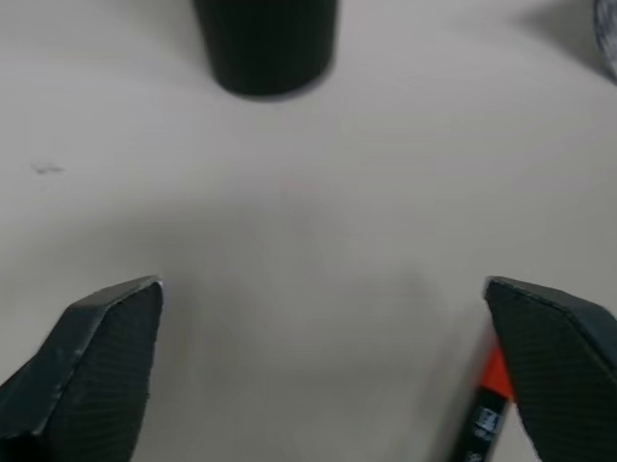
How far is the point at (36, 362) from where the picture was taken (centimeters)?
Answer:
6.2 centimeters
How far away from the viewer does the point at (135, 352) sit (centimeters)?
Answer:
8.1 centimeters
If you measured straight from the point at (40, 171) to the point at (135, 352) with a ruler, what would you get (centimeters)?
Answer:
13.7 centimeters
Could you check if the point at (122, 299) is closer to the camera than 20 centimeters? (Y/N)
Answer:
Y
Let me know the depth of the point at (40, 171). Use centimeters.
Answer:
18.5 centimeters
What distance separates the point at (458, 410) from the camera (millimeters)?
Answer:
137 millimeters
